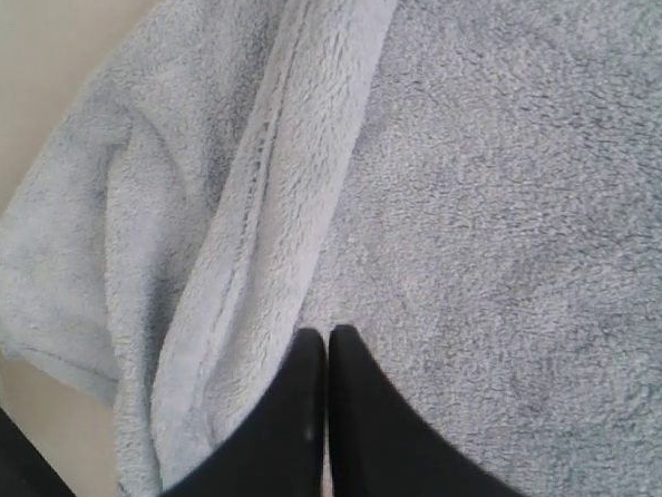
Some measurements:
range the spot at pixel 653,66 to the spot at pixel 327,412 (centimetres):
12.3
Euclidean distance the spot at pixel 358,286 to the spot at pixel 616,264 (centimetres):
8.9
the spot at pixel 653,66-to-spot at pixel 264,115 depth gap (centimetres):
5.6
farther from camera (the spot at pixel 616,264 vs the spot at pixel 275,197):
spot at pixel 275,197
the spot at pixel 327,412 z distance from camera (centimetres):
10.3
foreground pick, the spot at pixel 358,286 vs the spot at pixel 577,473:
spot at pixel 577,473
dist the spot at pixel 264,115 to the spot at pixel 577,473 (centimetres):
15.5
